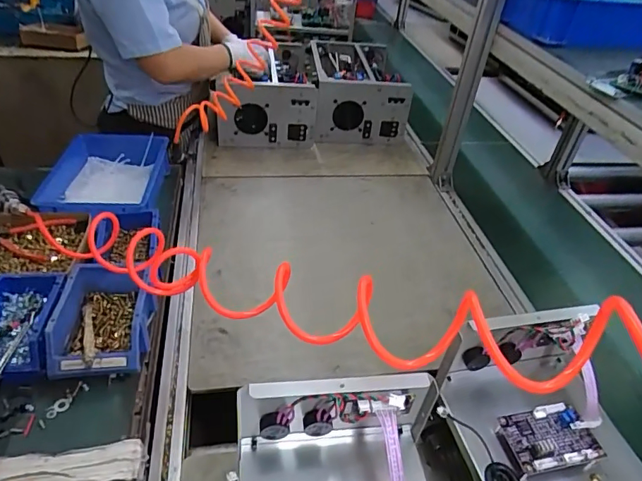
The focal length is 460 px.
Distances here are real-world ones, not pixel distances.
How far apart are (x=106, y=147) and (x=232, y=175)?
0.30 metres

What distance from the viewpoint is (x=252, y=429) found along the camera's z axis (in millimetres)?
447

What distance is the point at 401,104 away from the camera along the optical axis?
4.159 feet

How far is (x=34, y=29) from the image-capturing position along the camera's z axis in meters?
1.70

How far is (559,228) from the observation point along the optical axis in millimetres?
1160

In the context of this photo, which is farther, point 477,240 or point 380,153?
point 380,153

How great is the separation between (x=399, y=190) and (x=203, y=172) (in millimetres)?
501

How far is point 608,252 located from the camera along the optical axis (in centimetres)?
108.2

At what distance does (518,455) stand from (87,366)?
553 mm

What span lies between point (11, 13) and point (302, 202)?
156.1cm

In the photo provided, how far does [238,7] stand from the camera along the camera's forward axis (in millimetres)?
1604

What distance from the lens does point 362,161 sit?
1252 mm

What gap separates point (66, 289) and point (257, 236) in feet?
1.27

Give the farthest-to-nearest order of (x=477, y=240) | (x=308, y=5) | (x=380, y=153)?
(x=308, y=5) → (x=380, y=153) → (x=477, y=240)

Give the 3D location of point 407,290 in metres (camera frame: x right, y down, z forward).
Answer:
(0.172, 0.099, 0.911)

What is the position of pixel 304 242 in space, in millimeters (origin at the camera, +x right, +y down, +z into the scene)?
(-35, 4, 982)

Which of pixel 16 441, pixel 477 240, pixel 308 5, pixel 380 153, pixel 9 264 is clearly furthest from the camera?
pixel 308 5

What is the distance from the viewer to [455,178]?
1180 mm

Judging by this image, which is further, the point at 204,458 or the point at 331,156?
the point at 331,156

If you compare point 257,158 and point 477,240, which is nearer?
point 477,240

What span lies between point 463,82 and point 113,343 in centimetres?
89.3

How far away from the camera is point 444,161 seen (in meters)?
1.17

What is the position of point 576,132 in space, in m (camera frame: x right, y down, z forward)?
(0.643, -0.271, 1.154)
